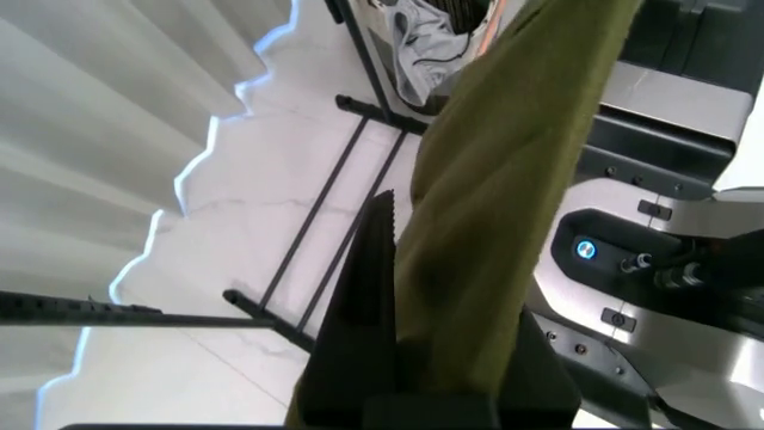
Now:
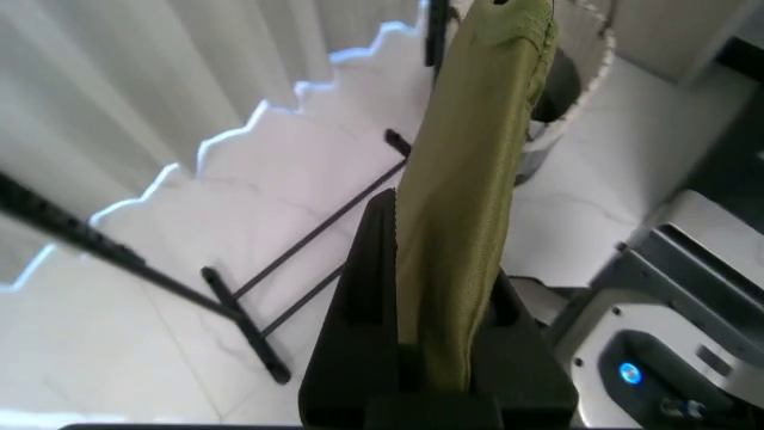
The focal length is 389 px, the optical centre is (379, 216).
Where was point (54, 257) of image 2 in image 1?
[94, 335]
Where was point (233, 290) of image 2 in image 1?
[258, 301]
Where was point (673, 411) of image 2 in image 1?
[631, 268]
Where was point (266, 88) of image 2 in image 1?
[209, 105]
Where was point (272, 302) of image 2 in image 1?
[297, 296]
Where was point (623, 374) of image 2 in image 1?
[581, 253]
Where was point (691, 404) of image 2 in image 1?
[640, 257]
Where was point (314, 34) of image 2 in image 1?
[228, 33]
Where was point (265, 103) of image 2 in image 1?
[215, 119]
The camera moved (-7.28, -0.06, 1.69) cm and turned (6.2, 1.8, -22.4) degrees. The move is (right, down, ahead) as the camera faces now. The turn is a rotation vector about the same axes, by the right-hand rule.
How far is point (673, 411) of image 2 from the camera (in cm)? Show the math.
Same point in image 1: (631, 268)
Lens distortion: small
With the camera's turn undone = (631, 268) rotated by (-6.2, -1.8, 22.4) degrees = (575, 401)
Parallax in x = 575 - 673 = -98 px
Pixels from centre = 575 - 379 = 196 px
Depth = (focal length * move right - pixels from centre * move ahead) / parallax = (389 * (-7.28) - 196 * 1.69) / (-98) = (-2831.92 - 331.24) / (-98) = -3163.16 / (-98) = 32.3 cm
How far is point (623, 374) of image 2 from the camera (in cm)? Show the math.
Same point in image 1: (581, 253)
Lens distortion: small
With the camera's turn undone = (581, 253) rotated by (-6.2, -1.8, 22.4) degrees = (533, 368)
Parallax in x = 533 - 623 = -90 px
Pixels from centre = 533 - 379 = 154 px
Depth = (focal length * move right - pixels from centre * move ahead) / parallax = (389 * (-7.28) - 154 * 1.69) / (-90) = (-2831.92 - 260.26) / (-90) = -3092.18 / (-90) = 34.4 cm
